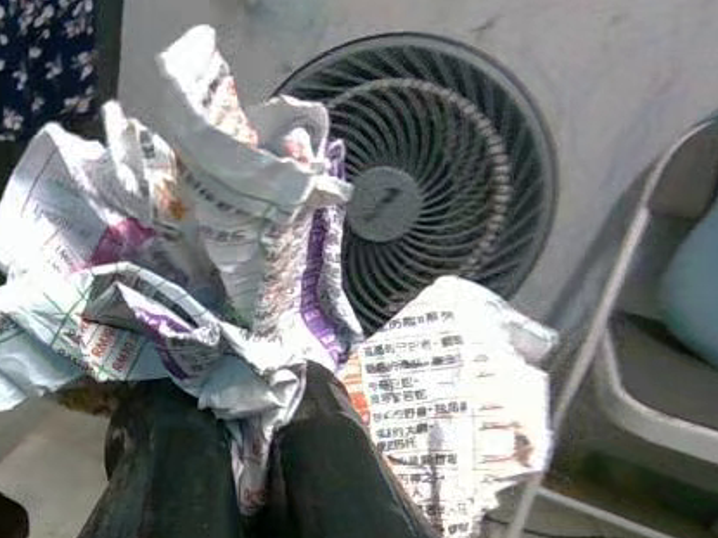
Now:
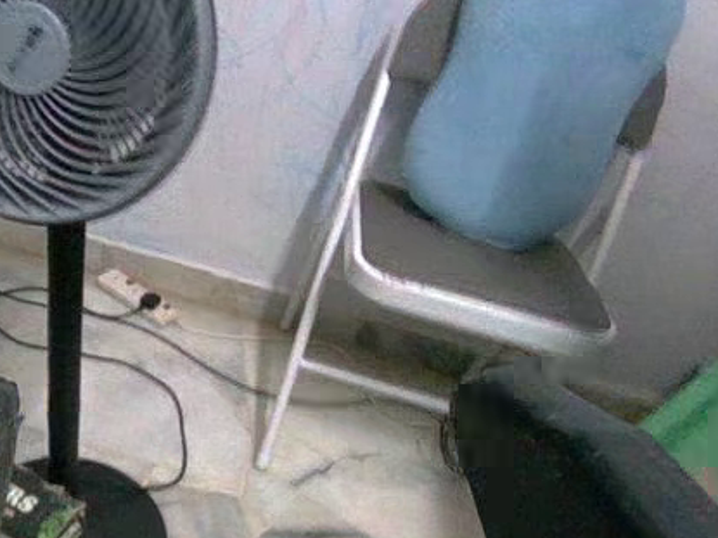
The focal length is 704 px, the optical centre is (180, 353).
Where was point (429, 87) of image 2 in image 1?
[693, 224]
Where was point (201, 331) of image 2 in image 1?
hidden
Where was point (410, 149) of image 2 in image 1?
[671, 283]
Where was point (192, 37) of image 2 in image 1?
[531, 193]
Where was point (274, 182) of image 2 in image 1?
hidden
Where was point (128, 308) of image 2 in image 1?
hidden
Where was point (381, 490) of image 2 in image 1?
out of view
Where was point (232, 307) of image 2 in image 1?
hidden
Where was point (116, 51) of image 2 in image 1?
[456, 202]
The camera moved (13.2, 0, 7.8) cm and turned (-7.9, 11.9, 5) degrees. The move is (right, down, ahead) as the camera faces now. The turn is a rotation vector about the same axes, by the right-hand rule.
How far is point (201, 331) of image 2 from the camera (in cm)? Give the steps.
In image 1: hidden, so can't triangulate
Depth by eye ≈ 133.8 cm
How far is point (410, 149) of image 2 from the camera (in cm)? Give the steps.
In image 1: (671, 283)
Lens distortion: small
Without the rotation = (671, 283) rotated by (7.9, -11.9, -5) degrees = (477, 163)
Parallax in x = 477 - 410 = 67 px
Pixels from centre = 477 - 180 = 297 px
Depth = (focal length × move right - pixels from centre × move ahead) / parallax = (704 × 13.2 - 297 × 7.8) / 67 = (9292.8 - 2316.6) / 67 = 6976.2 / 67 = 104.1 cm
